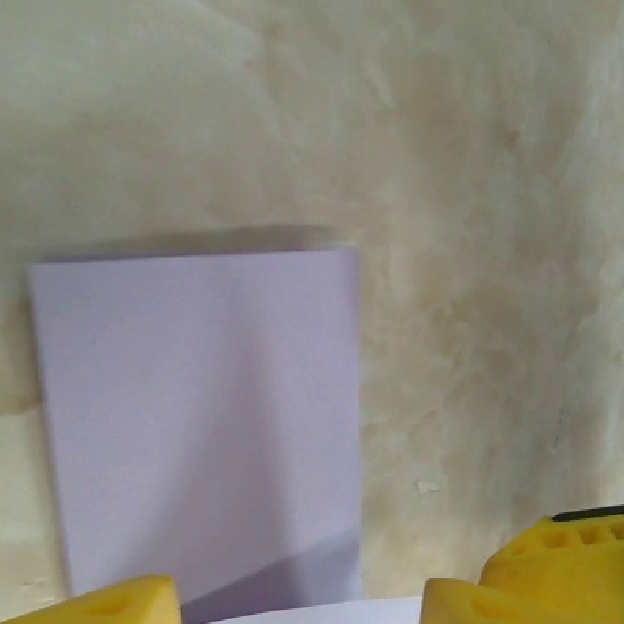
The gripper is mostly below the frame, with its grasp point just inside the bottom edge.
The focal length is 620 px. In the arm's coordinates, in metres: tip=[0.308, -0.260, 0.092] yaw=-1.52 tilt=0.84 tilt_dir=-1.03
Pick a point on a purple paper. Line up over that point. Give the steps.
Purple paper: at (202, 372)
Going straight down, the gripper lands at: (73, 499)
Gap right in the picture ≈ 0.037 m
Gap up in the picture ≈ 0.029 m
Picture right, in the arm's axes = (cos(yaw), sin(yaw)) = (cos(-1.52), sin(-1.52)) = (0.051, -0.999)
Picture up, in the arm's axes = (-sin(yaw), cos(yaw)) = (0.999, 0.051)
Move = gap right × picture right + gap up × picture up = 0.037 × (0.051, -0.999) + 0.029 × (0.999, 0.051) = (0.031, -0.035) m
New position = tip + move = (0.308, -0.260) + (0.031, -0.035) = (0.339, -0.295) m
Distance to move = √(0.031² + (-0.035)²) = 0.047 m
Lined up before moving (within 0.02 m)? 0.047 ≥ 0.02, so no
